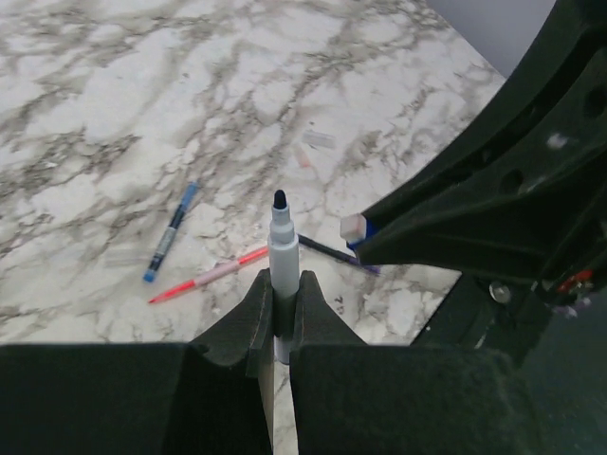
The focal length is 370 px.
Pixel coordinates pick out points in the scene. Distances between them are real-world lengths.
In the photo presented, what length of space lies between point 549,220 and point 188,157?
1.205ft

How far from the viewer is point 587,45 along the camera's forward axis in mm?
105

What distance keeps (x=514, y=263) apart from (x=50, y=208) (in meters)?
0.394

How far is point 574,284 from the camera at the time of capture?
0.494ft

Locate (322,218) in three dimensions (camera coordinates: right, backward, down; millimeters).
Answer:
(19, -442, -16)

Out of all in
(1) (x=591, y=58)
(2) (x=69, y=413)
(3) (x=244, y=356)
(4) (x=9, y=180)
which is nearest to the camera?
(2) (x=69, y=413)

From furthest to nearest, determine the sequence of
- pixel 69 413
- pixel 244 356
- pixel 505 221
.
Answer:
pixel 505 221 → pixel 244 356 → pixel 69 413

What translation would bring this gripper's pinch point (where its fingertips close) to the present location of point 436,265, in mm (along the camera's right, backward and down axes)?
(68, -27, -3)

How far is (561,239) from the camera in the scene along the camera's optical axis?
0.133 m

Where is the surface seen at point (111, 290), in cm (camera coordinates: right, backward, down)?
(-18.4, -34.9, 5.5)

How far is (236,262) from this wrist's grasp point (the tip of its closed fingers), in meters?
0.246

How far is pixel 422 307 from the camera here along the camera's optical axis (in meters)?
0.440

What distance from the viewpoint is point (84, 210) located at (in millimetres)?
366

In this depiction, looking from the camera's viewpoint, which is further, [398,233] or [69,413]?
[398,233]

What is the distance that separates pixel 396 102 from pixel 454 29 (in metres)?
0.240

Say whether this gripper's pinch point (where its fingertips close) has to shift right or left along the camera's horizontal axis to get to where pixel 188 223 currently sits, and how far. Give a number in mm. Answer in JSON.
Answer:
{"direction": "left", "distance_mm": 118}

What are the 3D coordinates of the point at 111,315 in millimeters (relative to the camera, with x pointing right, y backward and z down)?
(-181, -342, 77)

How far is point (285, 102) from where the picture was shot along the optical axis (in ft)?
1.589

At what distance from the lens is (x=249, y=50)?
0.497 metres

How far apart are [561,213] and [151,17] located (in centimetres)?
52.0

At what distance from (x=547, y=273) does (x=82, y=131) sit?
17.11 inches

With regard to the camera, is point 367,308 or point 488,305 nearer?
point 367,308

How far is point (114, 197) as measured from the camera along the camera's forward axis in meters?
0.379

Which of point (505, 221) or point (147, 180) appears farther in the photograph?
point (147, 180)

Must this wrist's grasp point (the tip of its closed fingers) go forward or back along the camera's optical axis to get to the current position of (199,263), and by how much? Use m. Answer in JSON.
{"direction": "forward", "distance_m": 0.233}

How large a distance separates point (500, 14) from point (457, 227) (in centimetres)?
64.5

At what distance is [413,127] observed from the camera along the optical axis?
53.7 centimetres
